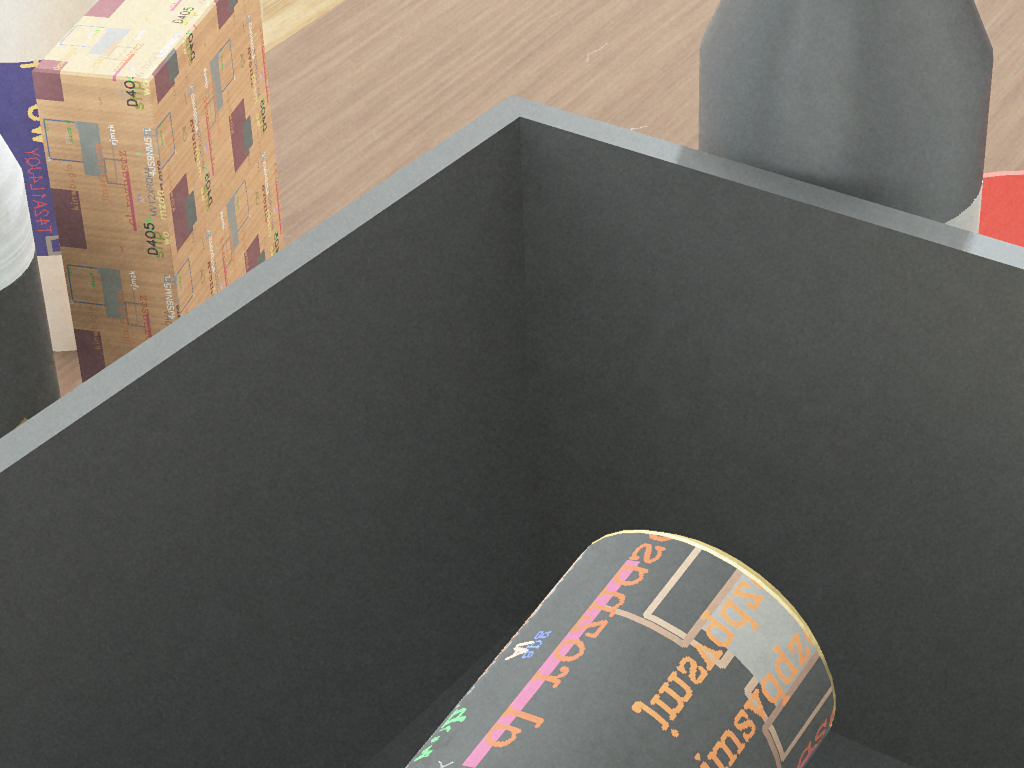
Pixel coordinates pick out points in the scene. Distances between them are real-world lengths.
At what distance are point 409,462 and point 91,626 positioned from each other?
0.120 meters

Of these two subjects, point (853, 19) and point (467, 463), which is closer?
point (853, 19)

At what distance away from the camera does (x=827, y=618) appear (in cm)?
65.0

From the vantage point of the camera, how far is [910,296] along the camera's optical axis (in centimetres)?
58.0

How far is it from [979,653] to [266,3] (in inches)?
84.14

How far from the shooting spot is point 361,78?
1.026 m

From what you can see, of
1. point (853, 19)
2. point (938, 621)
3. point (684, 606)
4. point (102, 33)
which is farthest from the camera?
point (102, 33)

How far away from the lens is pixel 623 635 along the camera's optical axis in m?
0.481

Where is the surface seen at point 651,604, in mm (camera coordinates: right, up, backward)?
(29, -45, -486)

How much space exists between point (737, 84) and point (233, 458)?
158mm

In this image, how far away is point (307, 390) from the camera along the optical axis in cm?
58.6

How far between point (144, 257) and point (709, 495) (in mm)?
194

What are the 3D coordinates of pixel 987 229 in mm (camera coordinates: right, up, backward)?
(172, 56, -857)

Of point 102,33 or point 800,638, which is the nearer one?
point 800,638

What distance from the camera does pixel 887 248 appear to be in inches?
22.70

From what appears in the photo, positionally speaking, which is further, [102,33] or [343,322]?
[102,33]

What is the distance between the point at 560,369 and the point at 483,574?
67mm

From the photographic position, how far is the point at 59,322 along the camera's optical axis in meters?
0.847

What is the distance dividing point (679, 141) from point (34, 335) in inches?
14.14

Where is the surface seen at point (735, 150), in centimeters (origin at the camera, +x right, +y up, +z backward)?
(5.7, 6.0, -60.9)

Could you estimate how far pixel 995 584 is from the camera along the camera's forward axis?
1.995ft

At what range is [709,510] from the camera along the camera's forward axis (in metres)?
0.657

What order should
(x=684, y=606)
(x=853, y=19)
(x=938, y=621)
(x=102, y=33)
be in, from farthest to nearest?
(x=102, y=33) → (x=938, y=621) → (x=853, y=19) → (x=684, y=606)
